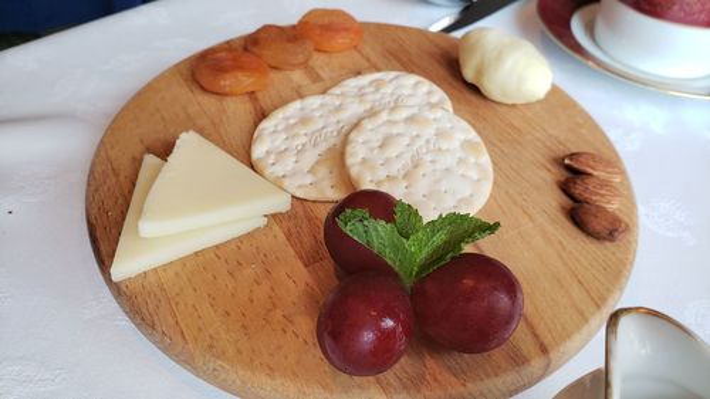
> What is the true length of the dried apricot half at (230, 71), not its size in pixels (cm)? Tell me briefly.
It's 3.7 centimetres long.
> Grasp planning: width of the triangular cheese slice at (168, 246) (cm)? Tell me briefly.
Roughly 4.2 centimetres.
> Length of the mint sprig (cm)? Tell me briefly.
I'd put the mint sprig at 5.7 centimetres.
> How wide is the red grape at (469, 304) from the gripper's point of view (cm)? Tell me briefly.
Maybe 3.5 centimetres.
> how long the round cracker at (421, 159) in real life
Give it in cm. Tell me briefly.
It comes to about 6.7 centimetres.
